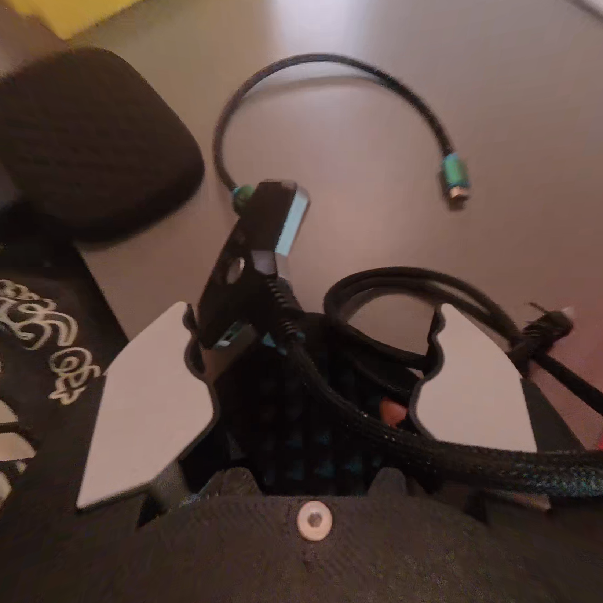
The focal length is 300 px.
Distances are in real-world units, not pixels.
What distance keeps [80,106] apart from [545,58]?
432mm

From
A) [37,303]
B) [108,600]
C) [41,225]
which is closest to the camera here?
[108,600]

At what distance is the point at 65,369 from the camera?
18.7 centimetres

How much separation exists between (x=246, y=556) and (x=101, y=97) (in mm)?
327

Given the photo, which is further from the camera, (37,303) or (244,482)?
(37,303)

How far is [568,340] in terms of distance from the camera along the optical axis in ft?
0.65

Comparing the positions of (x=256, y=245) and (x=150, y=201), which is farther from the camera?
(x=150, y=201)

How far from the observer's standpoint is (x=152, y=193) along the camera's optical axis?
22.4 centimetres

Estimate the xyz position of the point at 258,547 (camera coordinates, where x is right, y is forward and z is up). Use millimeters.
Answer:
(-7, 45, -39)

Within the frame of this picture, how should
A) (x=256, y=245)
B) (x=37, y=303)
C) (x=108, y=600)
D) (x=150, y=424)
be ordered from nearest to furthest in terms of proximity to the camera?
(x=108, y=600) → (x=150, y=424) → (x=256, y=245) → (x=37, y=303)

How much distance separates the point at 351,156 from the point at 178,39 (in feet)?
0.71

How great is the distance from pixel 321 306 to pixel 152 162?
0.17 metres

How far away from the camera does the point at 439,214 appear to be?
9.28 inches

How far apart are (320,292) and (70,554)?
7.04 inches

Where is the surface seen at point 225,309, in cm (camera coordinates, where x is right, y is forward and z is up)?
(-3.5, 14.0, -0.4)

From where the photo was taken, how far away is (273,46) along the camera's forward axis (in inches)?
12.08

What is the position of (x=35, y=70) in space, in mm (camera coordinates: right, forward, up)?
(-216, 264, 187)

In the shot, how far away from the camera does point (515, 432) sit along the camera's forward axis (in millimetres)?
65

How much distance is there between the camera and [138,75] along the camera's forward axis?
26.7 cm

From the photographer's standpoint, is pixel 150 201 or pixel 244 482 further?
pixel 150 201

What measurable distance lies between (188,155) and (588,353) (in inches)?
12.74

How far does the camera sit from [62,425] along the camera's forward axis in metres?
0.07

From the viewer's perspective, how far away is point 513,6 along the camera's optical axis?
1.082 ft
